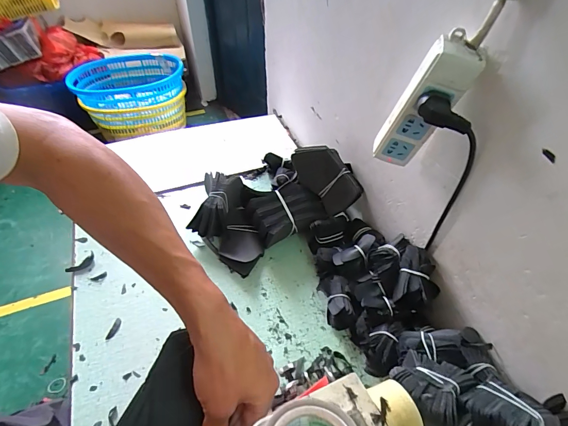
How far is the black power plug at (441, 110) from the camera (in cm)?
37.5
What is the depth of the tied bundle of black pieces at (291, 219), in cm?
66.1
